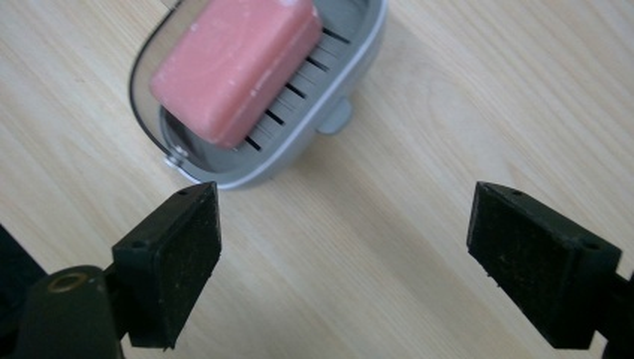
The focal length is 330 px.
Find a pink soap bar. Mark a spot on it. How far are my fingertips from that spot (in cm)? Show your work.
Where the fingertips would meet: at (342, 198), depth: about 11.2 cm
Pink soap bar: at (235, 63), depth: about 14.1 cm
Ahead = object depth - fingertip depth = 14.1 - 11.2 = 2.9 cm
Right of the fingertips: about -4.4 cm
Down from the fingertips: about -5.7 cm
Distance = sqrt(ahead^2 + right^2 + down^2) = sqrt(2.9^2 + (-4.4)^2 + (-5.7)^2) = 7.8 cm
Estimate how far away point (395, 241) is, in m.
0.201
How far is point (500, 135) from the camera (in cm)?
19.8
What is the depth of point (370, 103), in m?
0.199
